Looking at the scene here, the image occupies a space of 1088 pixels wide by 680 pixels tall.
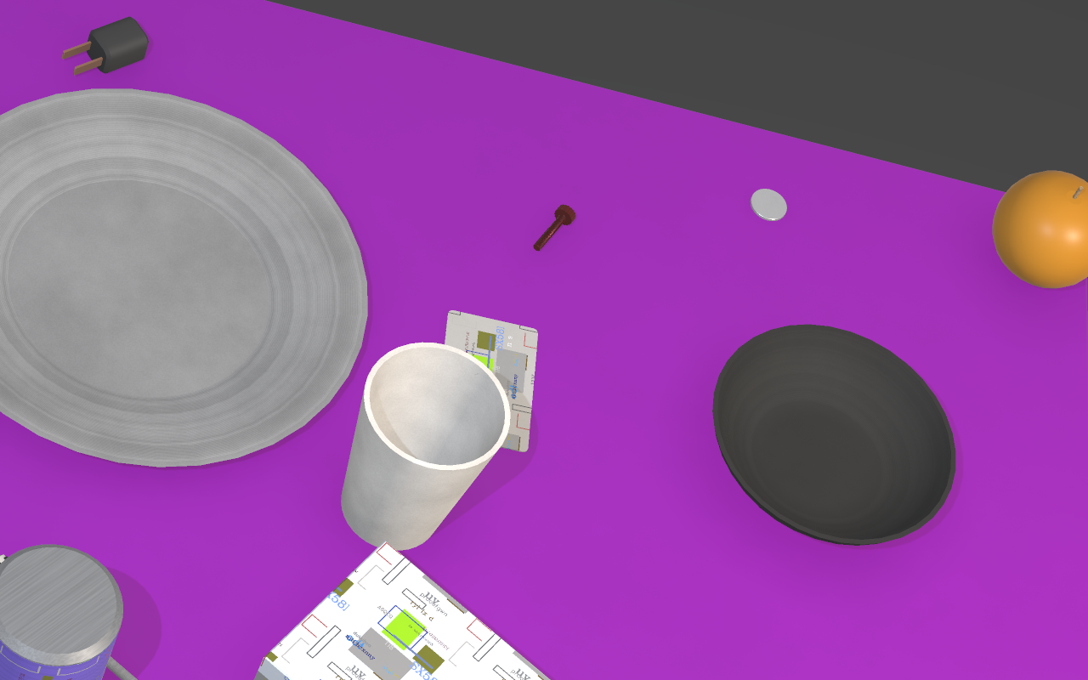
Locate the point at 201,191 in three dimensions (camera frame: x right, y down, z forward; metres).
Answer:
(-0.196, -0.085, 1.830)

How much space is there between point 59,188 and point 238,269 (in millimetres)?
110

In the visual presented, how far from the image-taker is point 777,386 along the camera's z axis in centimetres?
186.4

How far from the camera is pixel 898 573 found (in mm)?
1825

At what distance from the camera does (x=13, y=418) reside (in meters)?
1.695

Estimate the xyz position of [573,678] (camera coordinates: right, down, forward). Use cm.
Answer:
(1.6, 18.3, 172.5)

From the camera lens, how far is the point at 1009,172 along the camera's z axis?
3.001 meters

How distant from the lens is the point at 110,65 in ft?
6.090

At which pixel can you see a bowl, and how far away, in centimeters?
(833, 435), 186.2 centimeters

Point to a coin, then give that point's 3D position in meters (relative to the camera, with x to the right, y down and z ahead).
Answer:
(768, 205), at (0.137, -0.082, 1.950)

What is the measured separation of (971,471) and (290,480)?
1.354ft

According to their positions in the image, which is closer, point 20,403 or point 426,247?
point 20,403

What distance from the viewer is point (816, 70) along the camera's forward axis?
3004 millimetres

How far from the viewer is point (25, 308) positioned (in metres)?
1.754

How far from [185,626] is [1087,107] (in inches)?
63.57

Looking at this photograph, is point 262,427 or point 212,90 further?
point 212,90

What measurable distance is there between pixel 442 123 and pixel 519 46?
101.1 centimetres

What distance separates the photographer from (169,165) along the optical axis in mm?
1832
